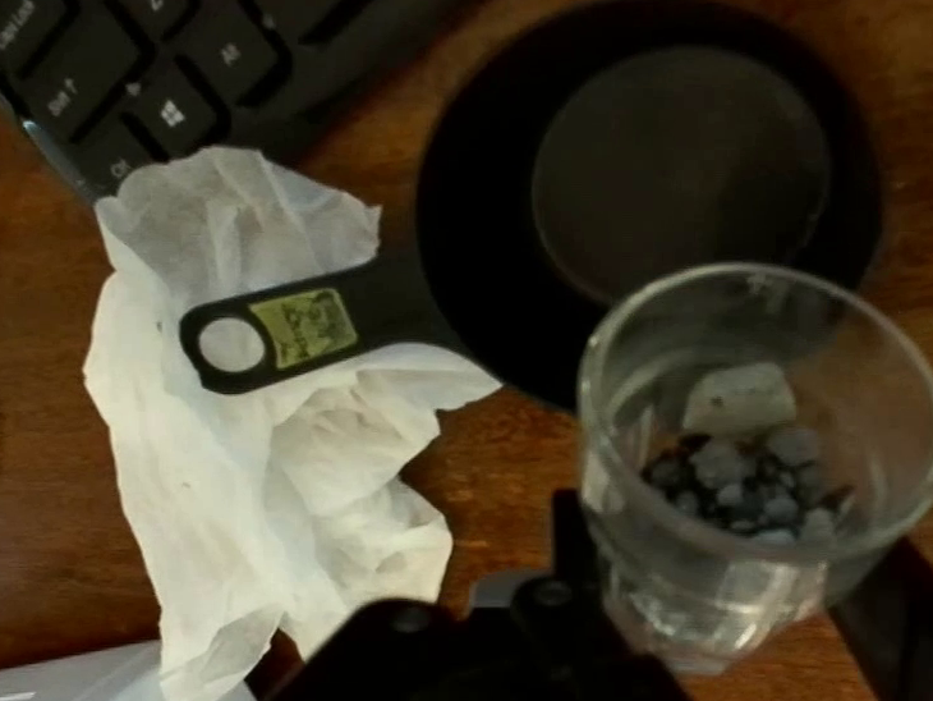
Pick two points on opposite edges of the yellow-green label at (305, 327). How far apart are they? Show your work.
Physical size ≈ 1.4 cm
Edges: (294, 294), (316, 357)
Size in pixels = √((316 − 294)² + (357 − 294)²) = 67 px
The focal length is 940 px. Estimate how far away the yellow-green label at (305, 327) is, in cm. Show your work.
Distance = focal length × physical size ÷ size in pixels = 940 × 1.4 ÷ 67 = 19.6 cm
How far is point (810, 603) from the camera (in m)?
0.134
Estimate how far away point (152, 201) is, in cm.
21.2
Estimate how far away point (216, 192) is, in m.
0.214
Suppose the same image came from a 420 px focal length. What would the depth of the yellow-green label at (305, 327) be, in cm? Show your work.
Distance = focal length × physical size ÷ size in pixels = 420 × 1.4 ÷ 67 = 8.8 cm
